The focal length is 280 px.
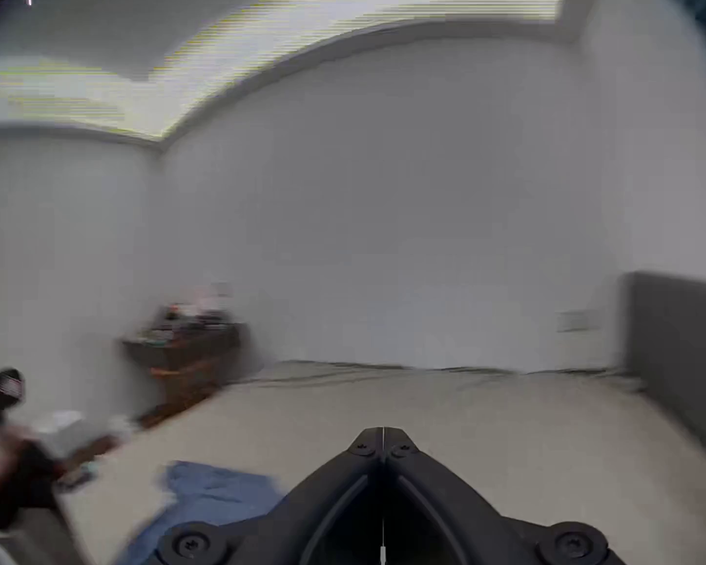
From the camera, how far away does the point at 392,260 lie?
137.6 cm

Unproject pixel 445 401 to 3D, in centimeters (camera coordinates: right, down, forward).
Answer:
(36.2, 46.5, 98.2)

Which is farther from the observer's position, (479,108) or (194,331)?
(194,331)

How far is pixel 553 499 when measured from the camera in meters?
0.380

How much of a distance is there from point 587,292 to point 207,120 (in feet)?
9.054

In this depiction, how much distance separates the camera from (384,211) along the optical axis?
53.99 inches

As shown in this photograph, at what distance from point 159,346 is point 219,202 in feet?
3.523

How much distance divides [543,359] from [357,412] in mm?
915

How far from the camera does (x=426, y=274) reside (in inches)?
51.47

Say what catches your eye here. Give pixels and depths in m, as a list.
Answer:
- shirt (214, 491): 0.568 m

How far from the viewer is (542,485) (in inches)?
17.29

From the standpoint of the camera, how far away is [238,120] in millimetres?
1746

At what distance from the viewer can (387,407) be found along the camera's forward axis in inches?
39.37

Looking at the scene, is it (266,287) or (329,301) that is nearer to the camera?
(329,301)

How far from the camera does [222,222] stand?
1872mm

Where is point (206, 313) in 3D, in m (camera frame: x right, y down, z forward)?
(-0.993, 0.181, 1.712)

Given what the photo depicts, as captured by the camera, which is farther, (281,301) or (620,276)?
(281,301)

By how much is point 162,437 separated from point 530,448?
134.8cm
